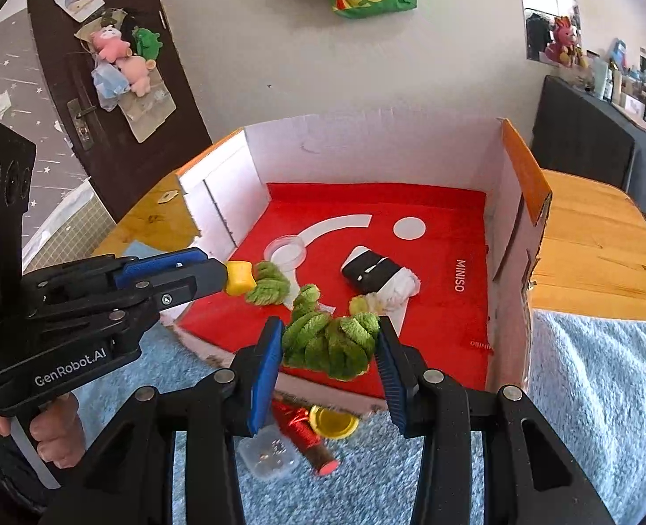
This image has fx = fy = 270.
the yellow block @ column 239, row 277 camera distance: 6.0 inches
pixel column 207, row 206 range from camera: 10.2 inches
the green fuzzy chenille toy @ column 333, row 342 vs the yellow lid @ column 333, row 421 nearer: the green fuzzy chenille toy
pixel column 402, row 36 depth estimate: 31.6 inches
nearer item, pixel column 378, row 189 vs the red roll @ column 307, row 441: the red roll @ column 307, row 441
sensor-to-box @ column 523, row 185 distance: 5.1 inches
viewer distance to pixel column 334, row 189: 11.8 inches
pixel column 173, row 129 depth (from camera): 49.0 inches
